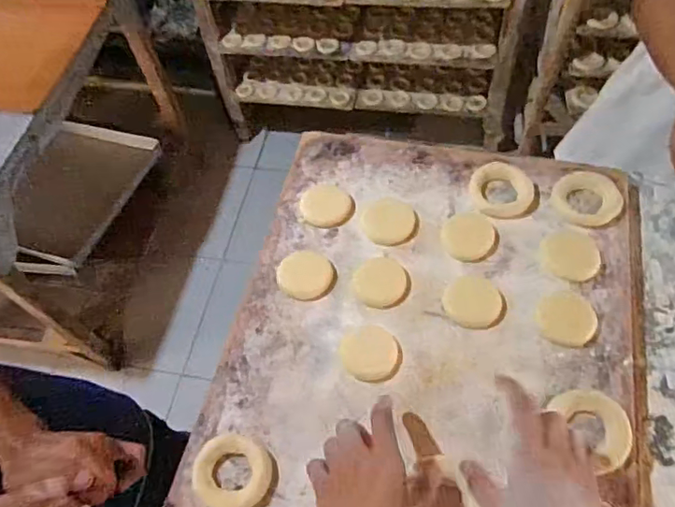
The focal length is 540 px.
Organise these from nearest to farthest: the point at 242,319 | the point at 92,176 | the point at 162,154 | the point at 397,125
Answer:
the point at 242,319, the point at 92,176, the point at 162,154, the point at 397,125

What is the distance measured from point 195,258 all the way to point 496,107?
44.03 inches

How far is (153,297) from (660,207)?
1473 millimetres

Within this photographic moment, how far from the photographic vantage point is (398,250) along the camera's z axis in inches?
25.54

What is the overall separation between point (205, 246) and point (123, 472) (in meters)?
1.372

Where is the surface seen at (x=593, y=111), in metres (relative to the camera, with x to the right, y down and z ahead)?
(0.439, -0.243, 0.923)

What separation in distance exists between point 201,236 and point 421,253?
1332 millimetres

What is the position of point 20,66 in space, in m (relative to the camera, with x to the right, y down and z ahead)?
(-1.146, -0.673, 1.941)

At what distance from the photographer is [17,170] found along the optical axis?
113.8cm

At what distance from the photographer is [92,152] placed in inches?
62.59

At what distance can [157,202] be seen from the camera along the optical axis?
1750 millimetres

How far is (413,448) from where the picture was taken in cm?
53.1

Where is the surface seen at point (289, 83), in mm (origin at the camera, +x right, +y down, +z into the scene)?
(-168, -591, 1872)

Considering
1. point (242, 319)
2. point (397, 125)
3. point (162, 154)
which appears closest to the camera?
point (242, 319)

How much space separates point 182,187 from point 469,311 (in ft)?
4.622

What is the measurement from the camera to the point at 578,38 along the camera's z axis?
1.447m

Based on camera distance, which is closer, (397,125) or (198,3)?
(198,3)

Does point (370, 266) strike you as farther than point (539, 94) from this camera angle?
No

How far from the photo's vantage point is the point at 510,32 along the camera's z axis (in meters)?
1.531

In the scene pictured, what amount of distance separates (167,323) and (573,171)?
1402mm

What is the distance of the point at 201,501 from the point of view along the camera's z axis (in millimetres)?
522

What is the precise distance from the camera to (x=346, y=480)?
1.460 feet

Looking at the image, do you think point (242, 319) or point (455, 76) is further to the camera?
point (455, 76)
